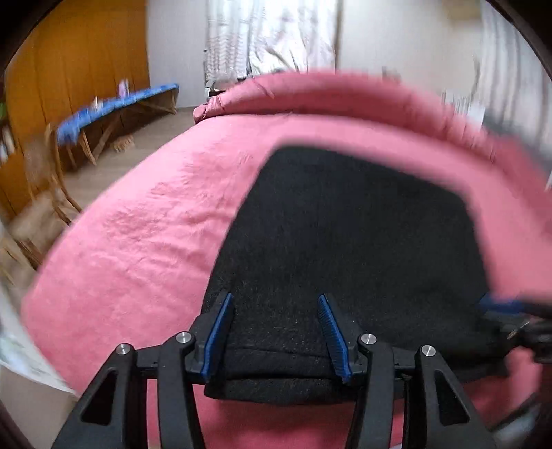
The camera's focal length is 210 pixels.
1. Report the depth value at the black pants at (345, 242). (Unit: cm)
16.1 centimeters.
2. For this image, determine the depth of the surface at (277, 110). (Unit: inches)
24.8 inches.
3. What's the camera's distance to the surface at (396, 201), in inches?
7.5 inches.
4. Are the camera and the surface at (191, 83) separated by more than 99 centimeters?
Yep.
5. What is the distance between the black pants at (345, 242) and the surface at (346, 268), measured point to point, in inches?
0.9 inches.
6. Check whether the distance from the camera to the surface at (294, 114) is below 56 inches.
Yep.
